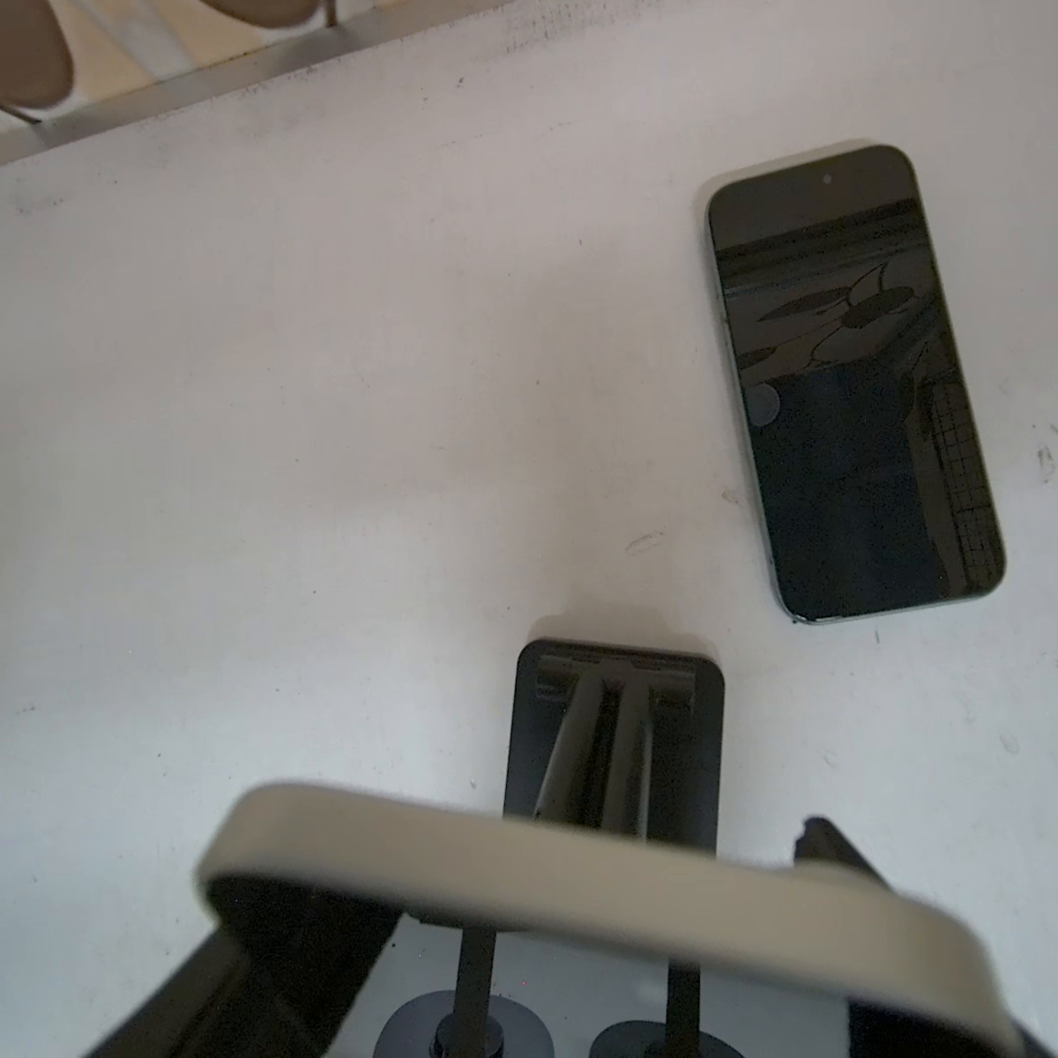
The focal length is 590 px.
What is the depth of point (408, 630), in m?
0.220
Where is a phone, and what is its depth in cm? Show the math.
Location: (852, 391)
Endpoints: (804, 163), (898, 608)
Apparent span = √((898 - 804)² + (608 - 163)²) = 455 px
Actual span ≈ 15.1 cm
Distance = focal length · actual span / apparent span = 590 · 15.1 / 455 = 19.6 cm
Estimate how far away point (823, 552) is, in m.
0.198
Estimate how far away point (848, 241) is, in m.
0.210
